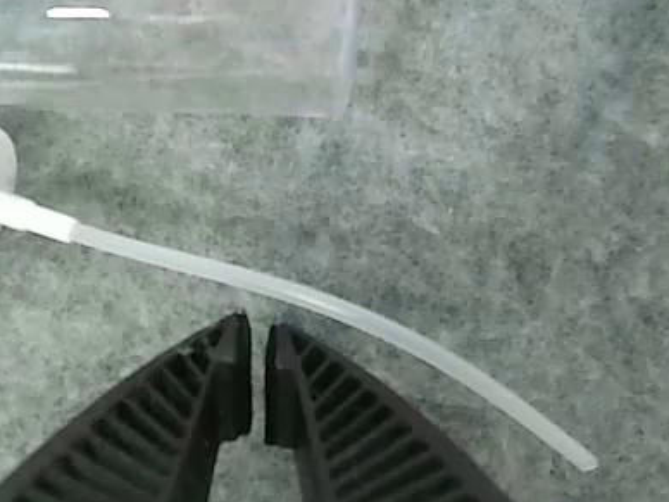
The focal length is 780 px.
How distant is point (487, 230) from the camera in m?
0.14

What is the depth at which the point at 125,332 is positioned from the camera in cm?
13.8

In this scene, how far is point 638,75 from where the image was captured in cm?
14.4

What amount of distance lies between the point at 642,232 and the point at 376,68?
0.06m

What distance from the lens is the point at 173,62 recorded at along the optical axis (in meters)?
0.14

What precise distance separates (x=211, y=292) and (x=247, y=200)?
0.058 feet

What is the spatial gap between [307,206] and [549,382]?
53 millimetres

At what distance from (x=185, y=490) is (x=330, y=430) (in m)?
0.02

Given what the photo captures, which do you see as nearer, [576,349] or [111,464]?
[111,464]

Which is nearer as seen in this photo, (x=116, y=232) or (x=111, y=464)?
(x=111, y=464)

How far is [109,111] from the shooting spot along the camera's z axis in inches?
5.54

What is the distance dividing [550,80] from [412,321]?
0.169 feet

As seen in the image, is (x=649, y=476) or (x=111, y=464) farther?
(x=649, y=476)

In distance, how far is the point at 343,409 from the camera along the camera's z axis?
111mm

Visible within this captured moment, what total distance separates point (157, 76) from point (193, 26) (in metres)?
0.01

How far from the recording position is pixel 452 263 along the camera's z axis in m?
0.14

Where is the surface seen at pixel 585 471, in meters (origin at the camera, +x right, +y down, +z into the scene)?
(0.044, 0.039, 0.139)

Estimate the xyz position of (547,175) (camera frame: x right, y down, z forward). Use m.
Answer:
(0.039, -0.014, 0.143)

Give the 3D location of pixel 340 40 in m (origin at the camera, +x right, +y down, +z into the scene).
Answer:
(0.001, -0.037, 0.136)

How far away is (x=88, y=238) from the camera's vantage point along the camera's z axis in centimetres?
13.2

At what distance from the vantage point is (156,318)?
5.45 inches
